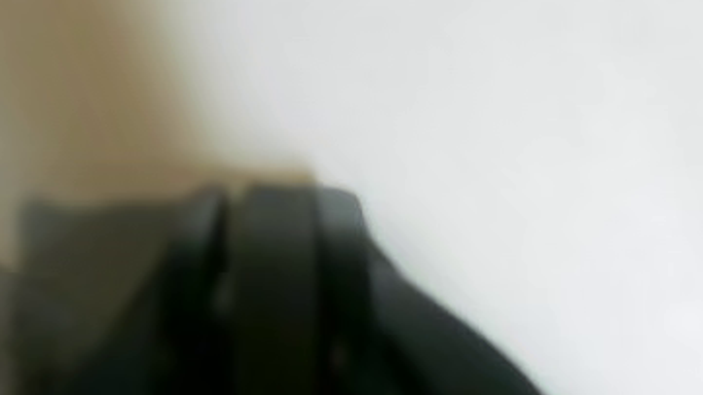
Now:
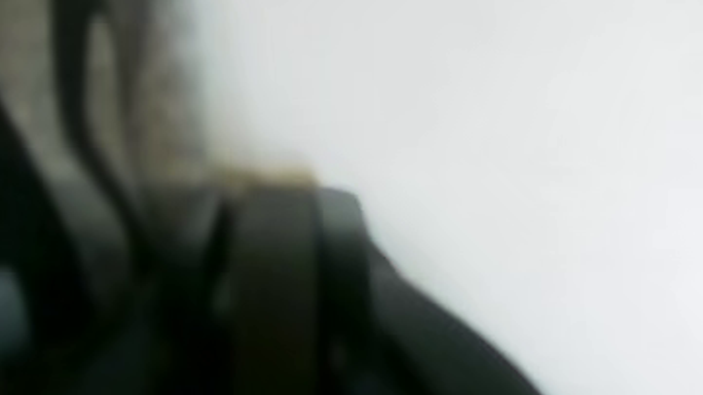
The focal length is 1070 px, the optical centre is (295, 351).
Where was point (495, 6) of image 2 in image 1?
hidden
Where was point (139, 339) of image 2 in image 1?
on the gripper
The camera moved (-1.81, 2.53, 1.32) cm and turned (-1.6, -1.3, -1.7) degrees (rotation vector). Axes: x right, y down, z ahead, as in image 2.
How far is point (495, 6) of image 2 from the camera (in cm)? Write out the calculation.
Match in image 1: hidden, so can't triangulate
Depth by eye ≈ 10.7 cm
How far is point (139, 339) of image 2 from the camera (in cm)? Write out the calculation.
Match in image 1: it moves with the camera, so can't triangulate
Depth by eye ≈ 9.2 cm
